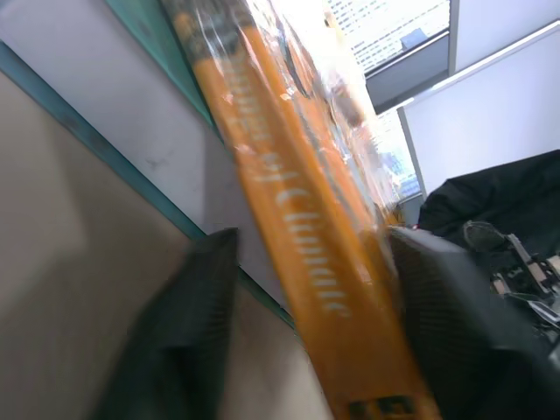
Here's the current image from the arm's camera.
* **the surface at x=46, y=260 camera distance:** 72 mm
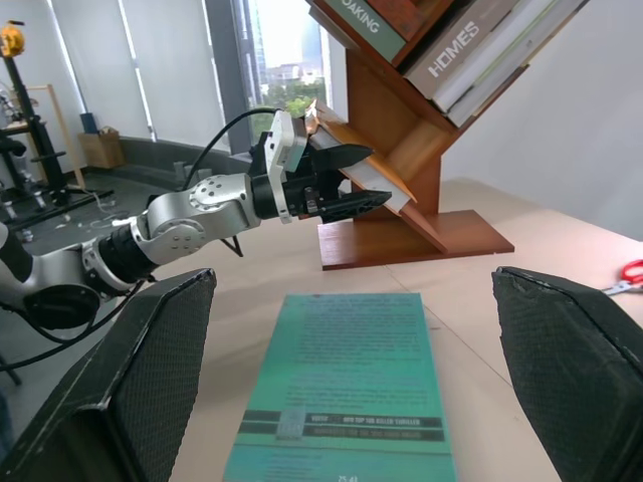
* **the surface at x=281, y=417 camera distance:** 309 mm
